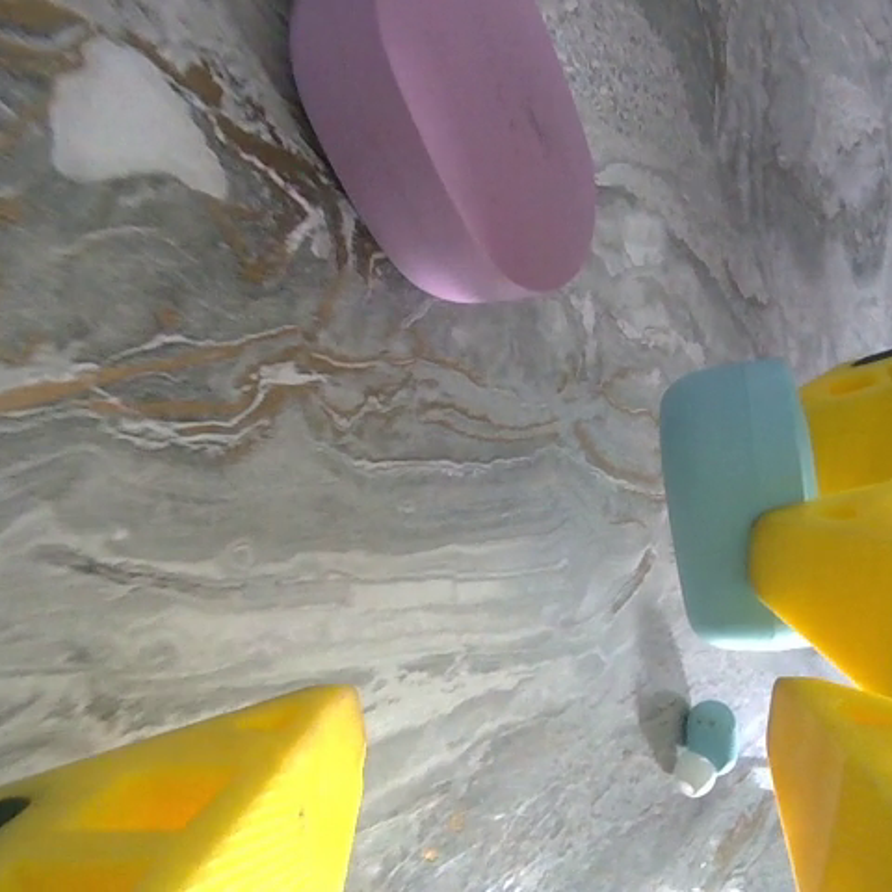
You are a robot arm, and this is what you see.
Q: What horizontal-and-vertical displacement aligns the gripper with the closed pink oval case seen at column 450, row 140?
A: Left: 1.6cm and up: 6.7cm.
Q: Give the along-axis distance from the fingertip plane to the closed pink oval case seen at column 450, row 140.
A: 4.2cm.
